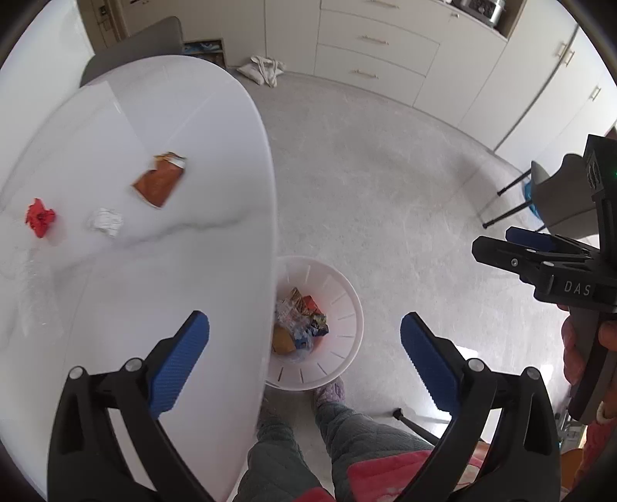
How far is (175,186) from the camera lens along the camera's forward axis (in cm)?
23.5

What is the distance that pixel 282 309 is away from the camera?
59.1 cm

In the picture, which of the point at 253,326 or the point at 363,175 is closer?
the point at 253,326

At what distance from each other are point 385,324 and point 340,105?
4.483 ft

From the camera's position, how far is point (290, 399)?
788 mm

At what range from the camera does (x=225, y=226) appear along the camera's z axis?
0.729 ft

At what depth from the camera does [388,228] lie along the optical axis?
3.514 ft

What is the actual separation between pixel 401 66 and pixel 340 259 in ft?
4.520

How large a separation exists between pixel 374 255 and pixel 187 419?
96.8 cm

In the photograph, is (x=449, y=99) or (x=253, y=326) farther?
(x=449, y=99)

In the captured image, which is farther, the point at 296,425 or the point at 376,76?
the point at 376,76

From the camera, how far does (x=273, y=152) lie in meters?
1.190

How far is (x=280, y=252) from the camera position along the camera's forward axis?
996 mm

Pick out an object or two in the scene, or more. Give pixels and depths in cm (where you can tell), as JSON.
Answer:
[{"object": "orange-brown wrapper", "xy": [159, 181], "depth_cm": 22.3}, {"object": "white table", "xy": [174, 270], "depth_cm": 20.4}, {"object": "cloth bag", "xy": [262, 72], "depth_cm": 139.9}, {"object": "blue wrapper", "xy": [300, 343], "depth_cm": 56.8}, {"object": "red paper ball", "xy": [39, 217]}, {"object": "white bin", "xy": [348, 309], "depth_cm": 45.6}]

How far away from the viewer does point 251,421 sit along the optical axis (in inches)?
6.40

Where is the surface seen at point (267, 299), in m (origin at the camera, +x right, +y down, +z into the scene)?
(-0.032, 0.042, 0.202)

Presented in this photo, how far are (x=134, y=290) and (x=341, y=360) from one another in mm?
368

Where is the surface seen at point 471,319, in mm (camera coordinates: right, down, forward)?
(844, 342, 940)
